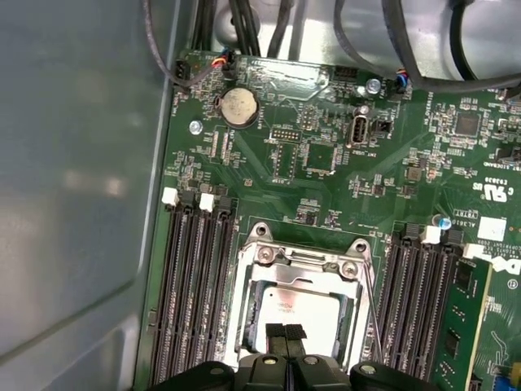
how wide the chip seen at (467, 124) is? Approximately 11 mm
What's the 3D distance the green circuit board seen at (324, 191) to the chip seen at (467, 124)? Approximately 83 mm
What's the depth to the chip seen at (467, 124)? Approximately 170 mm
